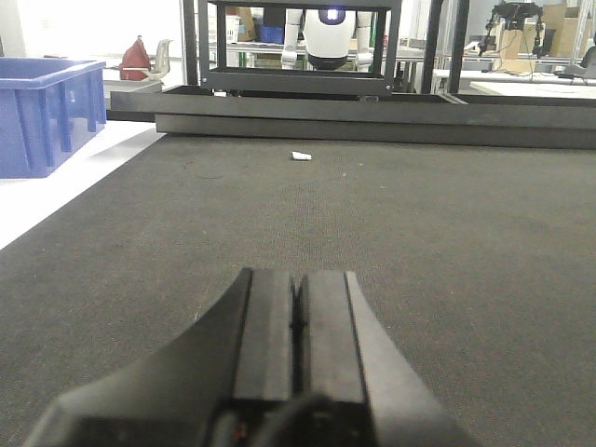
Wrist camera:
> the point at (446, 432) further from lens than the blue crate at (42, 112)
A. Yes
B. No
B
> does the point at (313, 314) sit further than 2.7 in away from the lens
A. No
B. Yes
B
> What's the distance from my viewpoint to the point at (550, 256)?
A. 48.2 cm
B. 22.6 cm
A
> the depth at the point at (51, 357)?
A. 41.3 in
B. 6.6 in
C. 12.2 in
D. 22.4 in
C
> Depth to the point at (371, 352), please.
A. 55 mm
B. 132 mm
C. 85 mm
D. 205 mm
C
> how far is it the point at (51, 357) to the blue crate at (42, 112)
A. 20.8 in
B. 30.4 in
A
